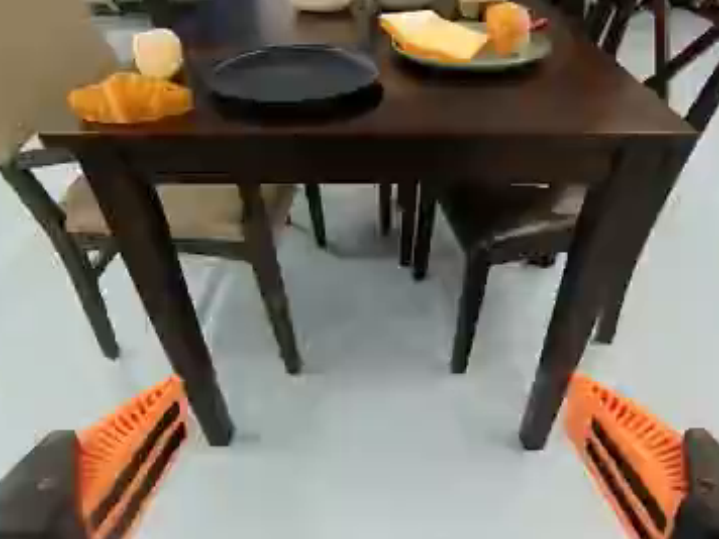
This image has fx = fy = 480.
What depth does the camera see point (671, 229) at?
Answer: 1.648 m or so.
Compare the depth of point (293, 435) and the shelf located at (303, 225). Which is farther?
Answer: This photo doesn't show any shelf.
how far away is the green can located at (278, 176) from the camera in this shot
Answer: I can't tell, because I don't see any green can.
